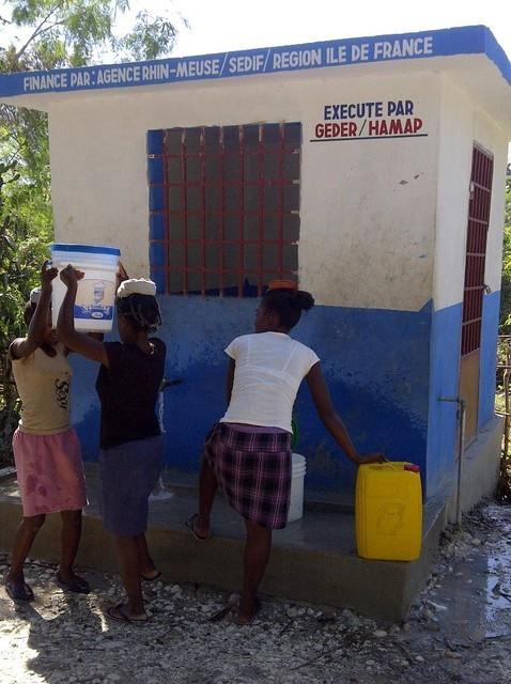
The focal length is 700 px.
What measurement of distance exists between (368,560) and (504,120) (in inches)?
146

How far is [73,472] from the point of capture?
11.7ft

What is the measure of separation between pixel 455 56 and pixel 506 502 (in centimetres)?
387

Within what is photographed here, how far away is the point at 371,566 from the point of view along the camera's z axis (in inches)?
134

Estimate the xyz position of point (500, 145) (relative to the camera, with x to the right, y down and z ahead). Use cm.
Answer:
(214, -171, 612)

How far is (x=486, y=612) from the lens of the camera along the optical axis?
3572 millimetres

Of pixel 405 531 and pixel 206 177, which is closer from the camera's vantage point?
pixel 405 531

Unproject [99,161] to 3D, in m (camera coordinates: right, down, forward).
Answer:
(-1.06, -1.22, 4.77)

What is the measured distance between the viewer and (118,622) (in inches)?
135

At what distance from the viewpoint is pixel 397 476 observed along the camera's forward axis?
3332 millimetres

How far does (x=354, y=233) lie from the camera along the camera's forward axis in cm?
422

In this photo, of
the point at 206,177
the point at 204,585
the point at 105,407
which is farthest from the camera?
the point at 206,177

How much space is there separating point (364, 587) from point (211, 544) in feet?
2.74

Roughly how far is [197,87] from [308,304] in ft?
6.30

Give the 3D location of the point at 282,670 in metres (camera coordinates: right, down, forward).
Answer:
(0.12, 1.42, 3.04)

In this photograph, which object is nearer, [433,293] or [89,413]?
[433,293]

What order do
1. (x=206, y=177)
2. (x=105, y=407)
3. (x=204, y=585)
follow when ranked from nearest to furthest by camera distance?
(x=105, y=407)
(x=204, y=585)
(x=206, y=177)

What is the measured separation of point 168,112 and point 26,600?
304cm

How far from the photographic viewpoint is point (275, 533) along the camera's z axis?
149 inches

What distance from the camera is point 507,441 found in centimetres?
644

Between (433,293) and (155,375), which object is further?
(433,293)

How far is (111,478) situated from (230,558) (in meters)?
0.89

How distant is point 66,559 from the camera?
3744mm
